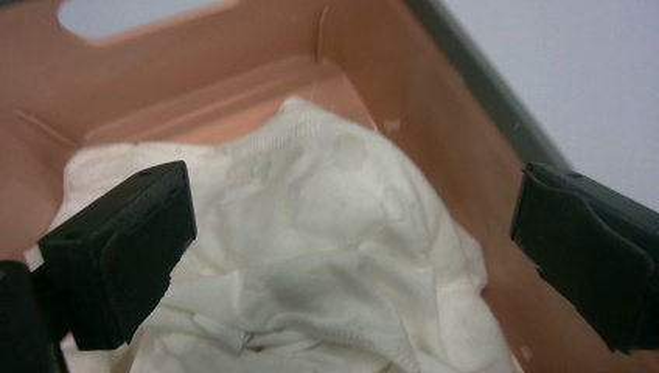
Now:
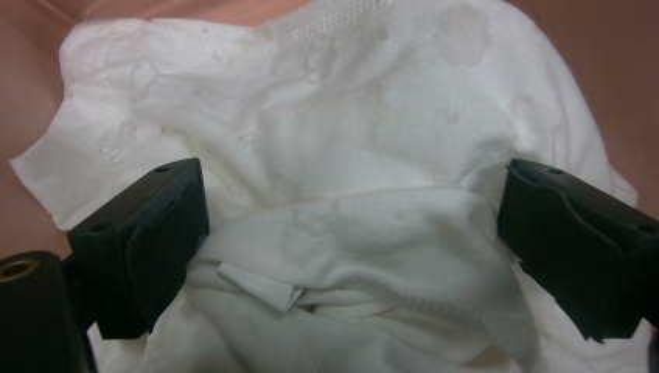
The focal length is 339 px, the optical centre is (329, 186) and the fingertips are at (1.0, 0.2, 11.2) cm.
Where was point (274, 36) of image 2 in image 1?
[229, 153]
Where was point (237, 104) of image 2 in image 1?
[199, 203]
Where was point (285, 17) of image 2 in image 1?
[236, 141]
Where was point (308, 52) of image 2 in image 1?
[252, 163]
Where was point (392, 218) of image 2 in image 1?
[308, 274]
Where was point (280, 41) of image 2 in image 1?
[233, 156]
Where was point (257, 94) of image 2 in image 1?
[216, 193]
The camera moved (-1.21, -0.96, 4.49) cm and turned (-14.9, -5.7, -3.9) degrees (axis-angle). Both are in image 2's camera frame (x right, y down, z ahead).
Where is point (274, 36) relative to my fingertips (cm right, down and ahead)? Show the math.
Match in image 1: (229, 153)
Lens distortion: small, but there's too little parallax to triangulate reliably
Depth by eye: about 12.7 cm
Right of the camera = (x - centre x) * depth / focal length = (274 - 329) * 12.7 / 339 = -2.1 cm
Down from the camera = (y - centre y) * depth / focal length = (36 - 186) * 12.7 / 339 = -5.6 cm
Offset = (right, down, depth) - fingertips = (-2.1, -5.6, 12.7) - (1.0, 0.2, 11.2) = (-3.1, -5.8, 1.5) cm
Would closing now pinch that exact spot? no
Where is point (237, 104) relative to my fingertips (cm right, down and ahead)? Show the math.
Match in image 1: (199, 203)
Lens distortion: small
With the camera's turn undone = (199, 203) rotated by (14.9, 5.7, 3.9) degrees = (236, 107)
Shift in y = 107 - 104 = 3 px, too small to triangulate
Depth by eye: about 11.1 cm
Right of the camera = (x - centre x) * depth / focal length = (237 - 329) * 11.1 / 339 = -3.0 cm
Down from the camera = (y - centre y) * depth / focal length = (104 - 186) * 11.1 / 339 = -2.7 cm
Offset = (right, down, depth) - fingertips = (-3.0, -2.7, 11.1) - (1.0, 0.2, 11.2) = (-4.0, -2.9, -0.1) cm
Would closing now pinch that exact spot? no
